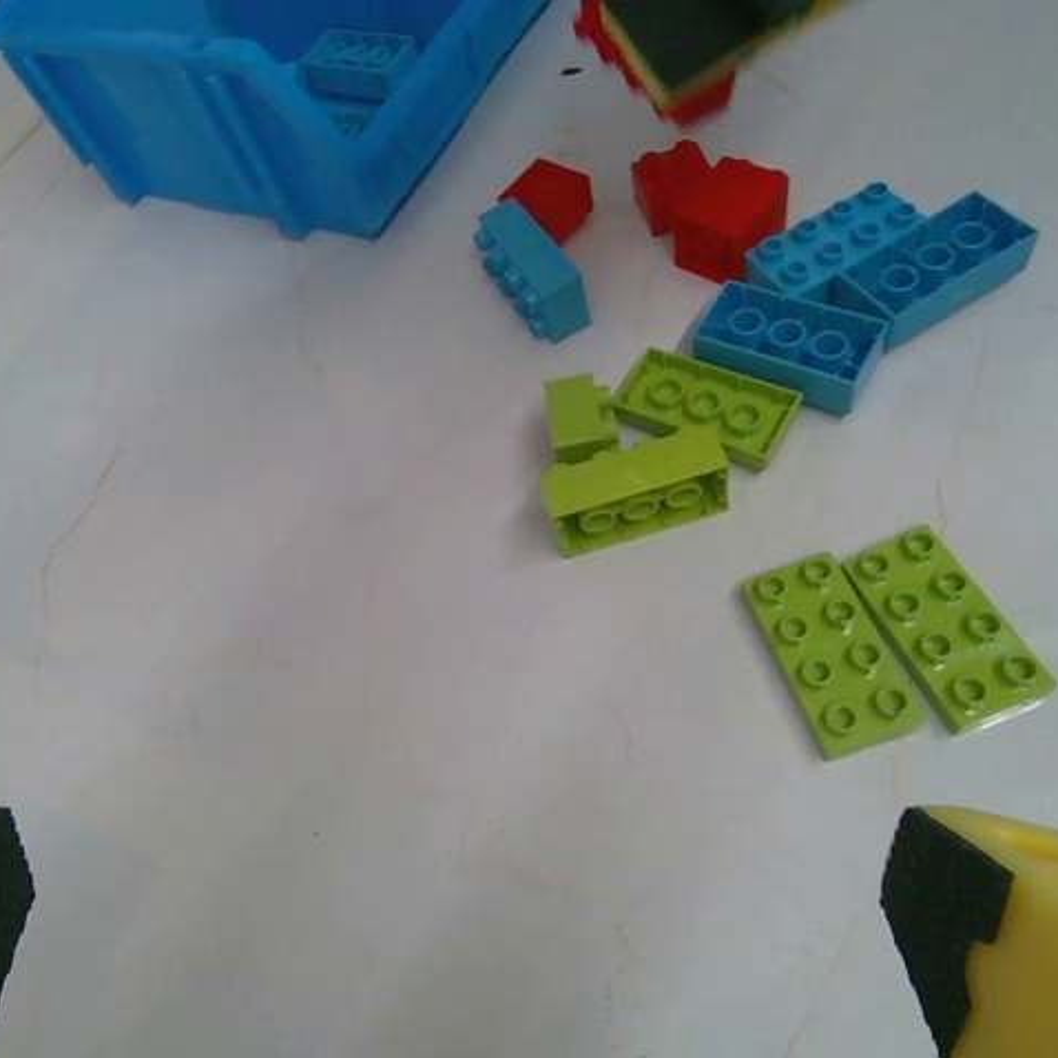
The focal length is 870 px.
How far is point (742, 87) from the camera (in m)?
0.431
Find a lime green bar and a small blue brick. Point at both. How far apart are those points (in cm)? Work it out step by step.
Lime green bar: pixel (634, 492), depth: about 30.2 cm
Small blue brick: pixel (532, 268), depth: about 36.9 cm
Gap across the image: about 10.2 cm
Depth gap = 36.9 - 30.2 = 6.7 cm
Distance = sqrt(gap across the image^2 + depth gap^2) = sqrt(10.2^2 + 6.7^2) = 12.2 cm
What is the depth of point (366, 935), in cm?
28.6
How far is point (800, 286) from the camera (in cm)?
33.9
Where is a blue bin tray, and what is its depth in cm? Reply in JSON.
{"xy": [202, 100], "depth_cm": 39.7}
